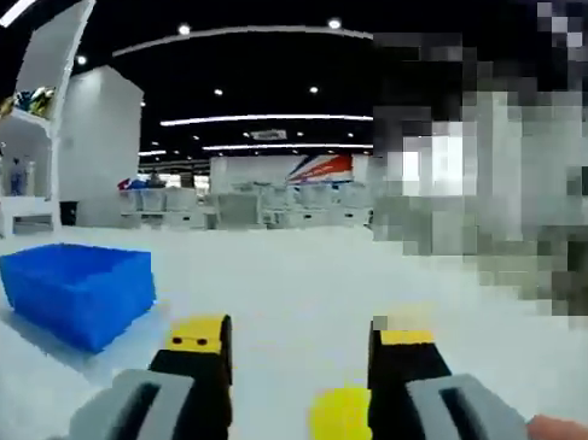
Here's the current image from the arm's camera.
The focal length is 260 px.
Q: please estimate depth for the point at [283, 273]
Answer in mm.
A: about 486 millimetres
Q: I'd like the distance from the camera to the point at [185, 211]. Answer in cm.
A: about 248 centimetres
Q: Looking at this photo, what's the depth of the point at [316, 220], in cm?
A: about 241 centimetres
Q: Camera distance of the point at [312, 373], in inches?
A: about 8 inches
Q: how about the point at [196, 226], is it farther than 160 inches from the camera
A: no
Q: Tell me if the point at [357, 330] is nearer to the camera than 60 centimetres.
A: yes
